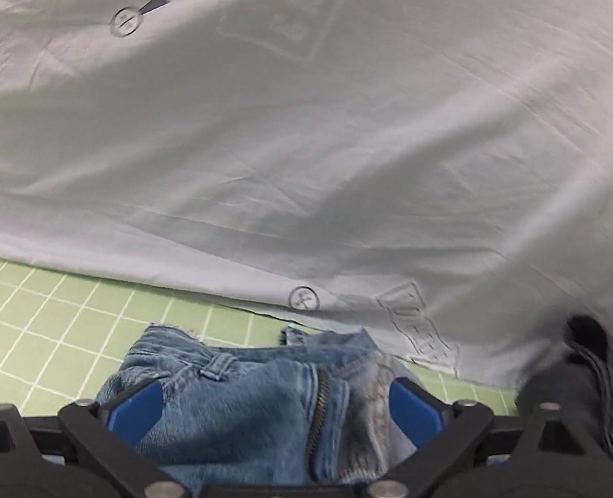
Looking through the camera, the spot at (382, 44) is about 25 cm away.
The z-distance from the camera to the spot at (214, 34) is 25 cm.
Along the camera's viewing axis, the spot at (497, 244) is 29 cm out.
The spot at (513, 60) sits 23 cm from the camera.
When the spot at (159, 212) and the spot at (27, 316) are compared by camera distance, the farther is the spot at (159, 212).
